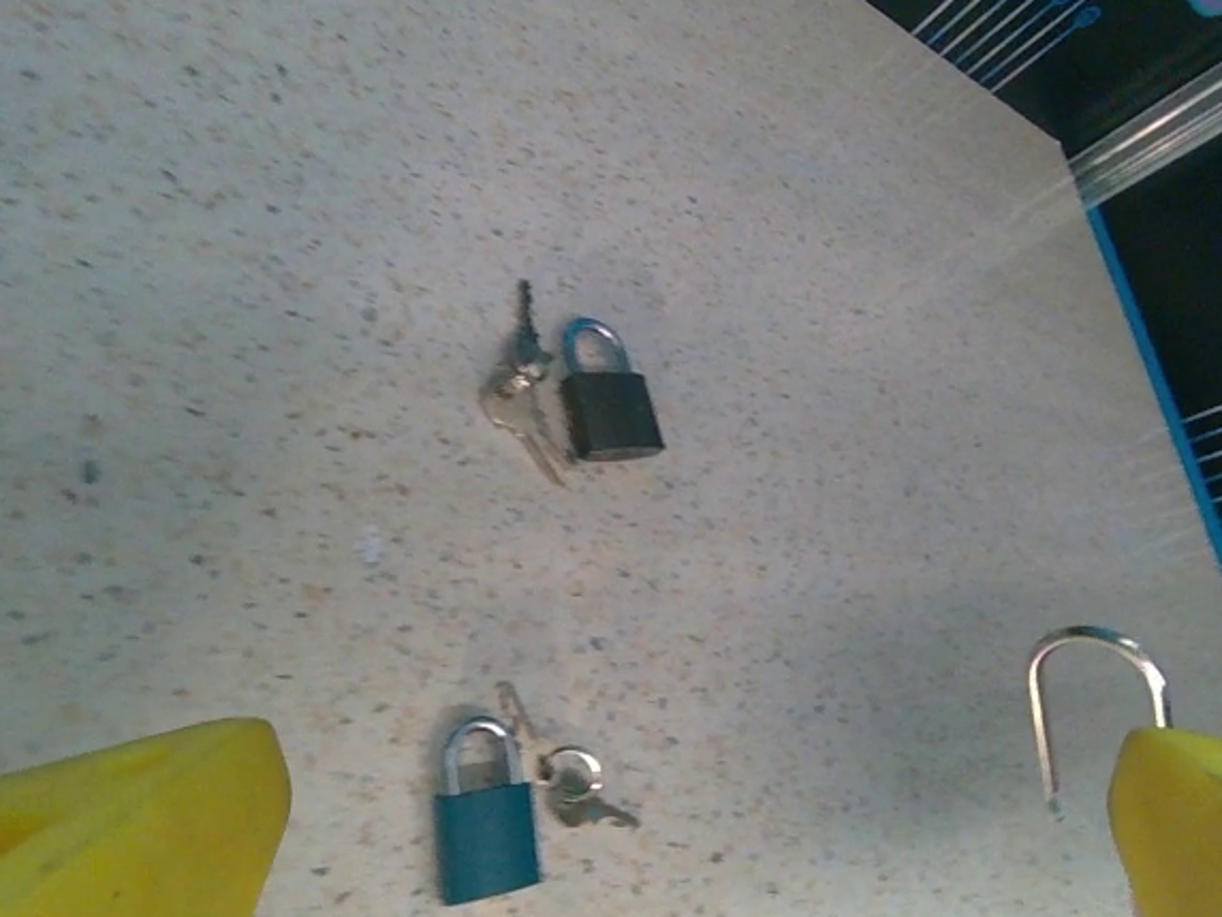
Not the length, the width: how wide is the teal padlock at (x=486, y=828)? A rough figure will do. -> Something like 0.02 m.
Give me a length estimate for the teal padlock at (x=486, y=828). A rough figure will do. -> I'd say 0.04 m.
What's the z-distance of the teal padlock at (x=486, y=828) from the camera? A rough figure will do. -> Maybe 0.20 m.
